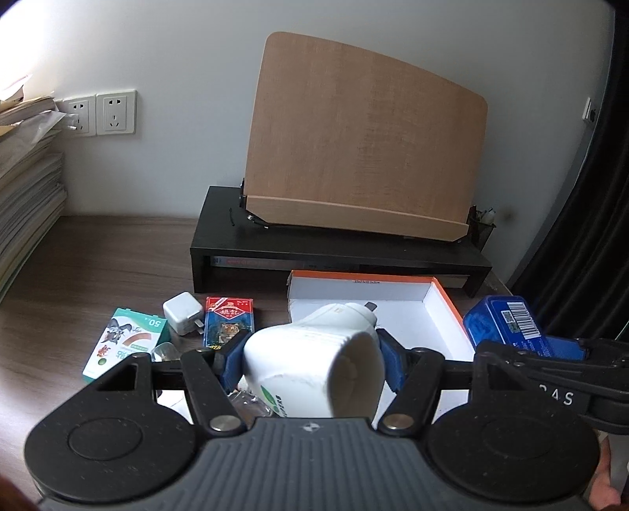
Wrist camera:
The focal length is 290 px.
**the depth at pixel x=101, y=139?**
15.8 in

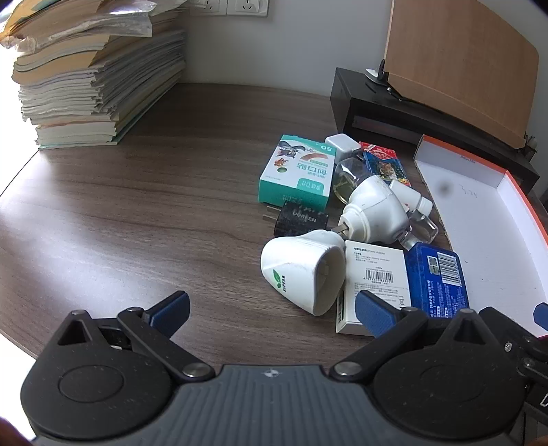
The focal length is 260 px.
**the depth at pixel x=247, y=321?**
7.3 in

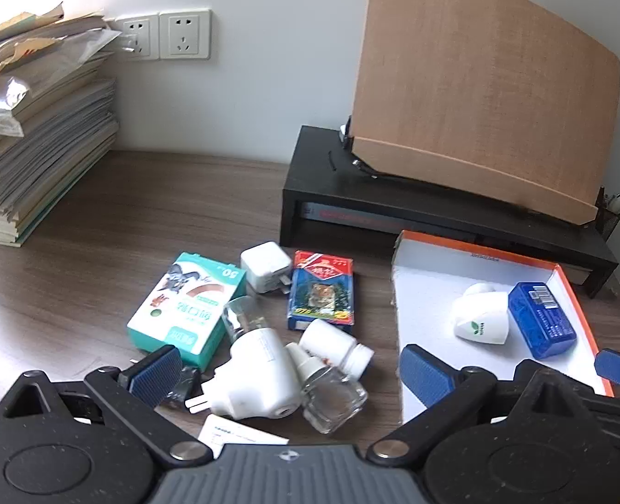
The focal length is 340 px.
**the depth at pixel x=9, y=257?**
12.5 in

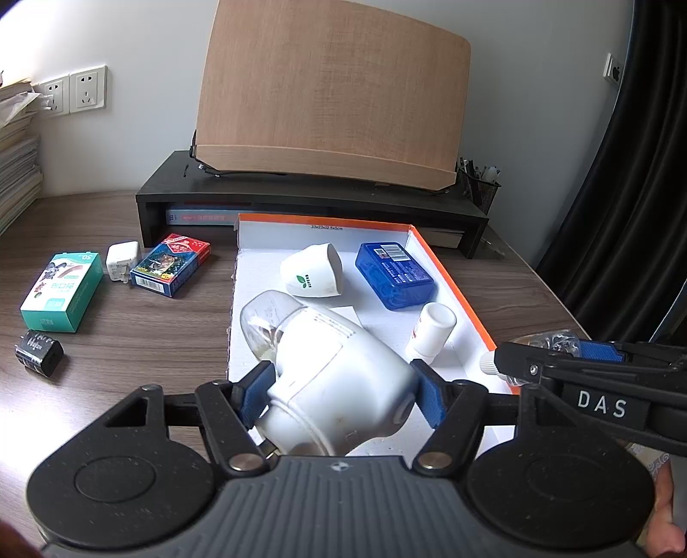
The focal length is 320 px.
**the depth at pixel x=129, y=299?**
11.4 in

